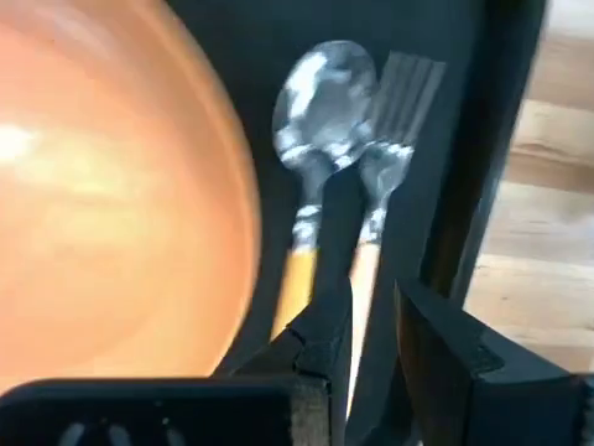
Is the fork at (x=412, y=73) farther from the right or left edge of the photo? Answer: Left.
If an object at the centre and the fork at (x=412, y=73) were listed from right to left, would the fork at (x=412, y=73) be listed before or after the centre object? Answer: Before.
